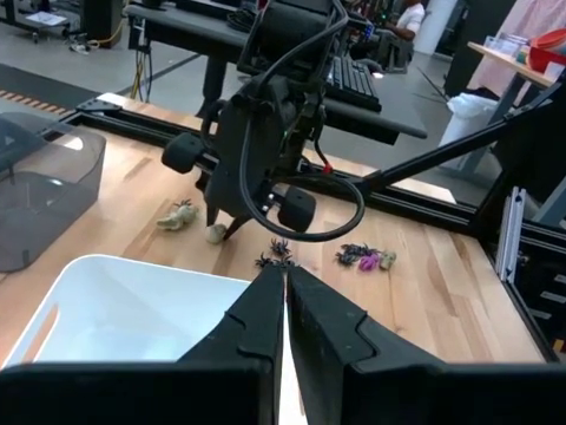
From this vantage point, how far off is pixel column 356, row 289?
48.3 cm or so.
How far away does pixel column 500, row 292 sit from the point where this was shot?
Maybe 56.7 cm.
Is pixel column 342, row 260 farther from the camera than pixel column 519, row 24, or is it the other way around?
pixel column 519, row 24
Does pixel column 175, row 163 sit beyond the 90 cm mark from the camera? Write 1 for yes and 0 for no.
0
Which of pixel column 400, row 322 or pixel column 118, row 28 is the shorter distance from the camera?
Pixel column 400, row 322 is in front.
